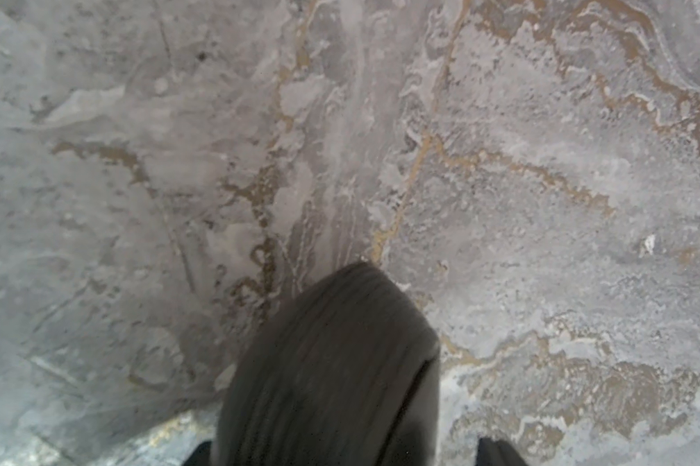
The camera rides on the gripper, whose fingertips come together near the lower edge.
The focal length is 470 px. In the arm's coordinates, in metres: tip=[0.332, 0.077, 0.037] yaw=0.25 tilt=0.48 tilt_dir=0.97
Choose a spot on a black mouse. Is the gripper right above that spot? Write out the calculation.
Black mouse: at (331, 401)
Where the gripper would land: (322, 392)
Offset right in the image ≈ -0.012 m
Offset up in the image ≈ 0.024 m
Image right, in the arm's axes = (cos(yaw), sin(yaw)) = (cos(0.25), sin(0.25)) = (0.969, 0.247)
Image up, in the arm's axes = (-sin(yaw), cos(yaw)) = (-0.247, 0.969)
Move = offset right × image right + offset up × image up = -0.012 × (0.969, 0.247) + 0.024 × (-0.247, 0.969) = (-0.018, 0.020) m
Target = tip + move = (0.332, 0.077) + (-0.018, 0.020) = (0.314, 0.097) m
Length of the move = √((-0.018)² + 0.020²) = 0.027 m
Lined up (within 0.02 m)? 0.027 ≥ 0.02, so no
